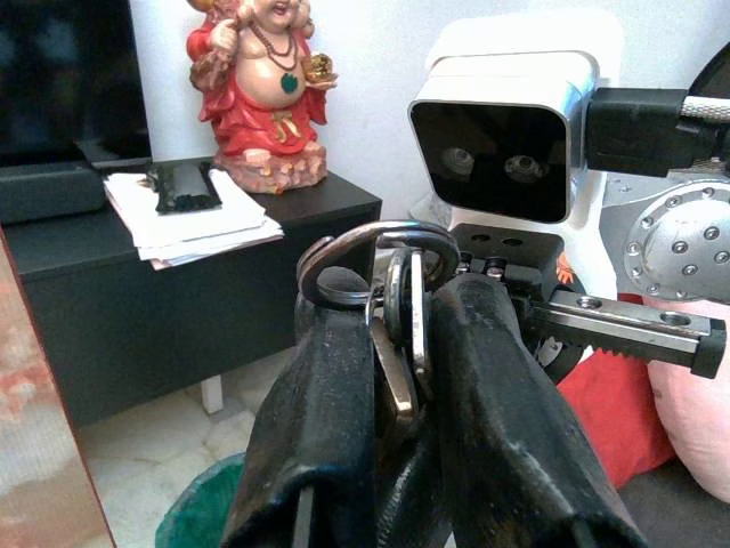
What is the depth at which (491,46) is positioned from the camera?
124 mm

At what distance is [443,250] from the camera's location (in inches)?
3.57

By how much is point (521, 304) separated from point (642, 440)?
1.854 ft

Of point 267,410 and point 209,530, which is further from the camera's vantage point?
point 209,530

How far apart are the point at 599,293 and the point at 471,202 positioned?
5.7cm

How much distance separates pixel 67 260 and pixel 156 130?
40.9 cm

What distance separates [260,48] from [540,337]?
878mm

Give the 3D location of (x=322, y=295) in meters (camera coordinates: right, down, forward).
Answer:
(-0.008, 0.004, 0.084)

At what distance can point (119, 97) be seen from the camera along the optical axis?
2.805ft

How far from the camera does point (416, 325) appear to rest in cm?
7.8

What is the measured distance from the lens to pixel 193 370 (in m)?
0.842

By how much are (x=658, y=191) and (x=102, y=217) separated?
0.843 m

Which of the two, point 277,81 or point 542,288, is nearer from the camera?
point 542,288

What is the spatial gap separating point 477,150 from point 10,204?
2.857ft

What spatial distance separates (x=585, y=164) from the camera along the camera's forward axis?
130mm

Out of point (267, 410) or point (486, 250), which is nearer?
point (267, 410)

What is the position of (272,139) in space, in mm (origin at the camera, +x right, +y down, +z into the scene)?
(-191, -271, 921)

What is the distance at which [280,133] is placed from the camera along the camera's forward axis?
92.7 cm

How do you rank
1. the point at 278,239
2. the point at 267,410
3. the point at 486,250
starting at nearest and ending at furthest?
the point at 267,410 → the point at 486,250 → the point at 278,239

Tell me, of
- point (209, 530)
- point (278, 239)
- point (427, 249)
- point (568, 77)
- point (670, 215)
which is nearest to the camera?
point (427, 249)

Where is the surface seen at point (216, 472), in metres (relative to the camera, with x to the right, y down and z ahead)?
(-0.227, 0.296, 0.692)

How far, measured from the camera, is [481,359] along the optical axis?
2.57 inches

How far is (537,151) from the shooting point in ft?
0.392
